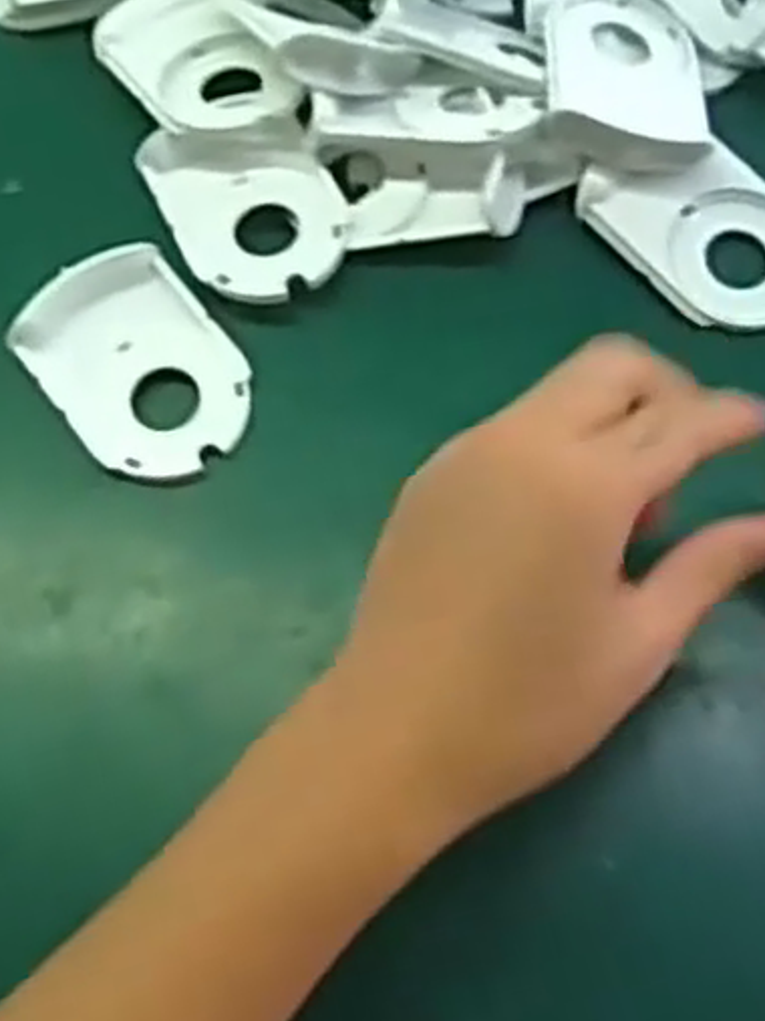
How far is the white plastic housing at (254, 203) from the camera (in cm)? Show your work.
Edge pixels: (156, 208), (348, 208)
Actual size ~ 6.7 cm
Size in the image = 348 - 156 = 192 px
Focal length ~ 1380 px
Distance = focal length * actual size / size in the image = 1380 * 6.7 / 192 = 48.2 cm
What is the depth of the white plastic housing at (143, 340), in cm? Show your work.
Edge pixels: (56, 274), (205, 468)
Actual size ~ 8.1 cm
Size in the image = sqrt((205 - 56)**2 + (468 - 274)**2) = 245 px
Distance = focal length * actual size / size in the image = 1380 * 8.1 / 245 = 45.6 cm
